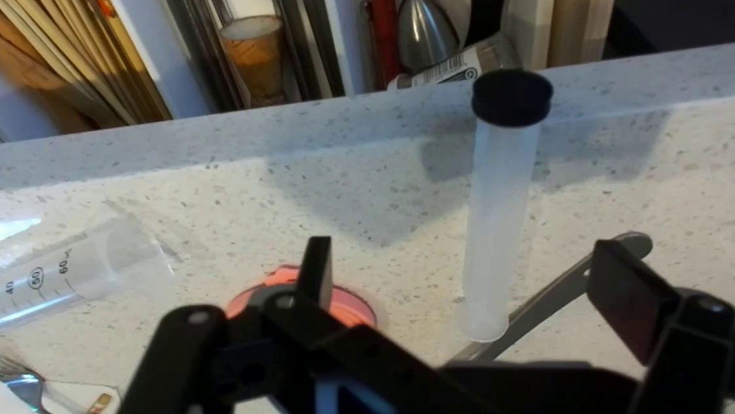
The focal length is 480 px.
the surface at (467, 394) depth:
7.6 cm.
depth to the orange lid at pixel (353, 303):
27.6 cm.
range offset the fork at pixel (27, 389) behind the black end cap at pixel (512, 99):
17.3 cm.
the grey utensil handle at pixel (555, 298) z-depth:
28.0 cm.
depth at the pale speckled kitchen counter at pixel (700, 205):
23.1 cm.
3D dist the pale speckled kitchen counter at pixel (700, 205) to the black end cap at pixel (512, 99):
13.2 cm.
